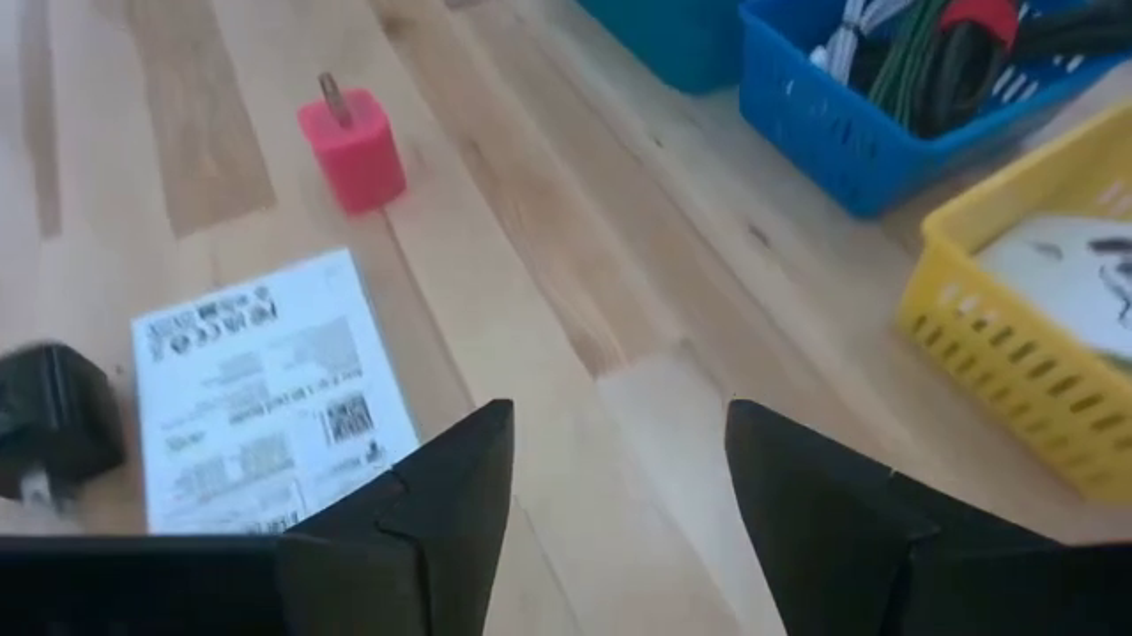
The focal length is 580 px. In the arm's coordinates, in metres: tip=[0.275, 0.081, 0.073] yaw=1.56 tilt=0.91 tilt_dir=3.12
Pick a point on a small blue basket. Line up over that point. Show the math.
Small blue basket: at (832, 131)
Spot straight below the gripper: (596, 528)
Error right in the picture ≈ 0.102 m
Error up in the picture ≈ 0.157 m
Picture right, in the arm's axes = (cos(yaw), sin(yaw)) = (cos(1.56), sin(1.56)) = (0.011, 1.000)
Picture up, in the arm's axes = (-sin(yaw), cos(yaw)) = (-1.000, 0.011)
Move = error right · picture right + error up · picture up = 0.102 · (0.011, 1.000) + 0.157 · (-1.000, 0.011) = (-0.156, 0.104) m
New position = tip + move = (0.275, 0.081) + (-0.156, 0.104) = (0.119, 0.185) m
Distance to move = √((-0.156)² + 0.104²) = 0.187 m
Lined up before the move (within 0.02 m)? 0.187 ≥ 0.02, so no
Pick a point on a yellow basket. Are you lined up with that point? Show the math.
Yellow basket: at (1051, 387)
Spot straight below the gripper: (596, 528)
Error right in the picture ≈ 0.146 m
Error up in the picture ≈ 0.038 m
Picture right, in the arm's axes = (cos(yaw), sin(yaw)) = (cos(1.56), sin(1.56)) = (0.011, 1.000)
Picture up, in the arm's axes = (-sin(yaw), cos(yaw)) = (-1.000, 0.011)
Move = error right · picture right + error up · picture up = 0.146 · (0.011, 1.000) + 0.038 · (-1.000, 0.011) = (-0.036, 0.146) m
New position = tip + move = (0.275, 0.081) + (-0.036, 0.146) = (0.239, 0.227) m
Distance to move = √((-0.036)² + 0.146²) = 0.150 m
Lined up (within 0.02 m)? 0.150 ≥ 0.02, so no
